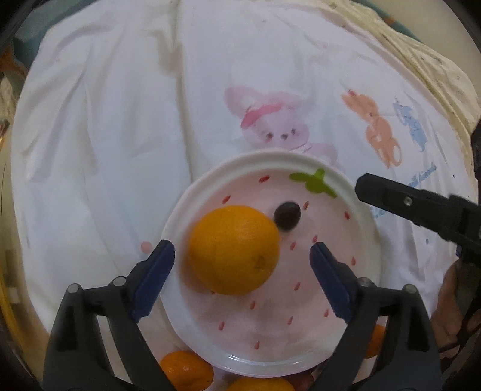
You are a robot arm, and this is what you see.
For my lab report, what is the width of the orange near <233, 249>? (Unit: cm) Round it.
Probably around 6 cm.
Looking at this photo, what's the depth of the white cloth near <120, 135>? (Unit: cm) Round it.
Depth: 14 cm.
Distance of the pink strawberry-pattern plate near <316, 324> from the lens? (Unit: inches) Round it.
Around 5 in.
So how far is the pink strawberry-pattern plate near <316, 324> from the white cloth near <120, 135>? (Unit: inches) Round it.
Somewhere around 10 in.
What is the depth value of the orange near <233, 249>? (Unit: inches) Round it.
Somewhere near 4 in.
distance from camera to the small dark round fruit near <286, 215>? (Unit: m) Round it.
It's about 0.15 m away.
